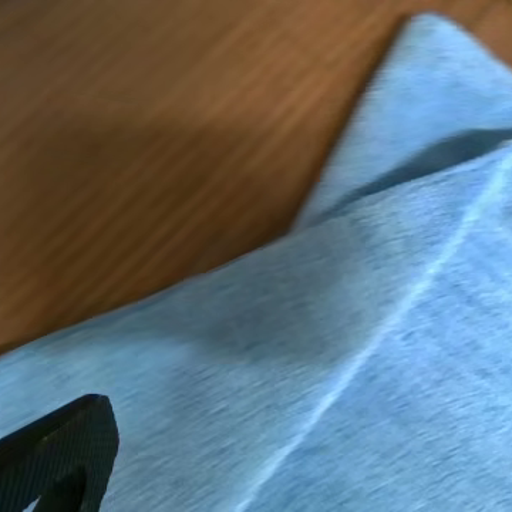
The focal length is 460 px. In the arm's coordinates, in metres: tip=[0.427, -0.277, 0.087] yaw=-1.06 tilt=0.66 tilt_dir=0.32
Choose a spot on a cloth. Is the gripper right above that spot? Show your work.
Cloth: at (334, 379)
Where the gripper would land: (287, 383)
Gap right in the image ≈ 0.019 m
Gap up in the image ≈ 0.001 m
Image right, in the arm's axes = (cos(yaw), sin(yaw)) = (cos(-1.06), sin(-1.06)) = (0.489, -0.872)
Image up, in the arm's axes = (-sin(yaw), cos(yaw)) = (0.872, 0.489)
Move = gap right · image right + gap up · image up = 0.019 · (0.489, -0.872) + 0.001 · (0.872, 0.489) = (0.010, -0.016) m
Target = tip + move = (0.427, -0.277) + (0.010, -0.016) = (0.437, -0.293) m
Length of the move = √(0.010² + (-0.016)²) = 0.019 m
Lined up (within 0.02 m)? 0.019 < 0.02, so yes
